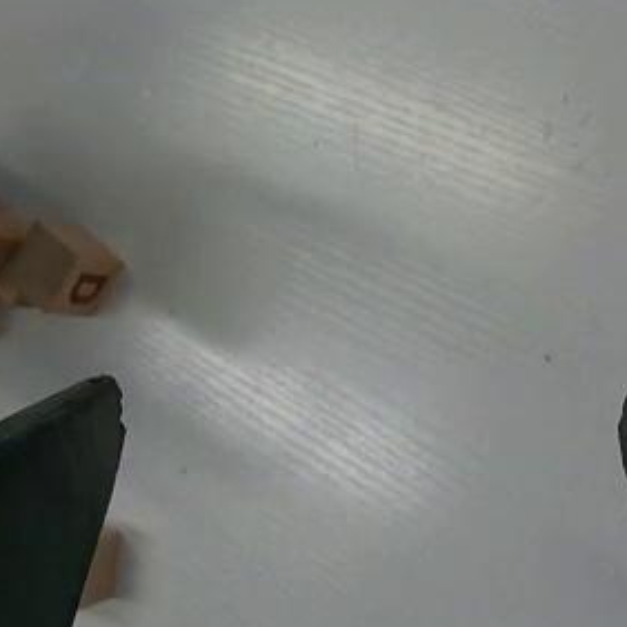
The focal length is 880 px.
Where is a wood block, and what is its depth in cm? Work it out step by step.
Location: (63, 267)
Edges: (22, 246), (103, 293)
Span in pixels = √((103 − 22)² + (293 − 246)²) = 94 px
True span ≈ 4.0 cm
Depth = focal length × true span / span in pixels = 880 × 4.0 / 94 = 37.4 cm
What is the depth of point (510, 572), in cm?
32.0
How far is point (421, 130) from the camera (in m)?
0.344
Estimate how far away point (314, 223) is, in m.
0.357
